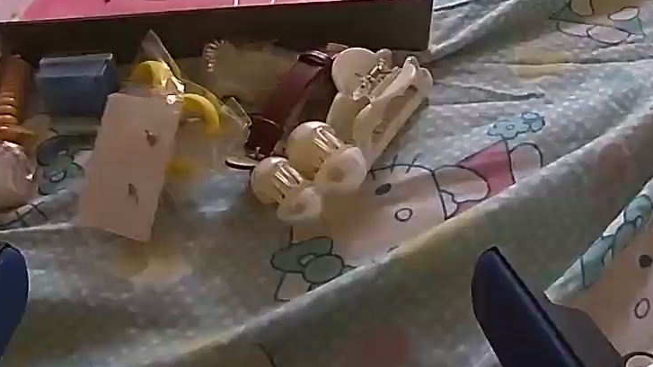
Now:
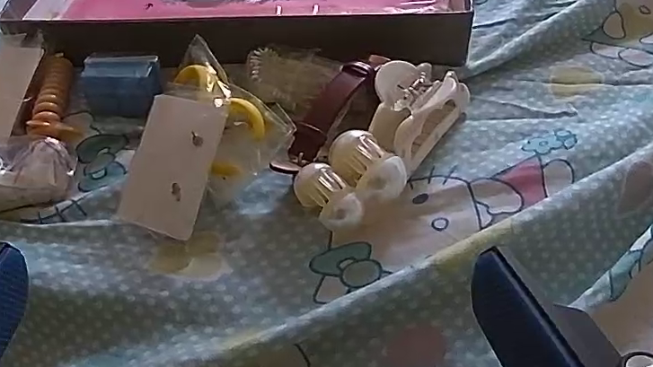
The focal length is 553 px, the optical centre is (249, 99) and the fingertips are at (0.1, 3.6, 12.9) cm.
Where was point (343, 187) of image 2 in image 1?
[300, 181]
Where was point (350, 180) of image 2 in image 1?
[307, 174]
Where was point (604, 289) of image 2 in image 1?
[576, 277]
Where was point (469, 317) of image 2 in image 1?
[449, 315]
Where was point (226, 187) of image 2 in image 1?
[184, 185]
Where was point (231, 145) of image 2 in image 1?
[187, 143]
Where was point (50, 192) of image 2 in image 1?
[10, 197]
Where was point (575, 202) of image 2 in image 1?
[543, 188]
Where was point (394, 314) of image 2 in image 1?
[358, 311]
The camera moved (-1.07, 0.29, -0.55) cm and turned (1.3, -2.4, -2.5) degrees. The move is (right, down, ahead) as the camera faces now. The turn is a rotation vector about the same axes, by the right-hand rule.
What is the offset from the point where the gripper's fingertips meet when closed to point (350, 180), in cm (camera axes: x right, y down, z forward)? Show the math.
Match in image 1: (307, 174)
Lens distortion: too large to triangulate
Depth ≈ 23.0 cm
Right of the camera ≈ 4.3 cm
Down from the camera ≈ 3.5 cm
Offset = (right, down, depth) − fingertips = (4.3, 3.5, 23.0) − (0.1, 3.6, 12.9) = (4.2, -0.1, 10.1) cm
If I closed now, would that point be between the fingertips? no
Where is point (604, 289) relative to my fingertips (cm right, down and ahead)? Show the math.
Match in image 1: (576, 277)
Lens distortion: too large to triangulate
Depth ≈ 17.1 cm
Right of the camera ≈ 13.7 cm
Down from the camera ≈ 7.3 cm
Offset = (right, down, depth) − fingertips = (13.7, 7.3, 17.1) − (0.1, 3.6, 12.9) = (13.6, 3.7, 4.2) cm
If I closed now, would that point be between the fingertips? no
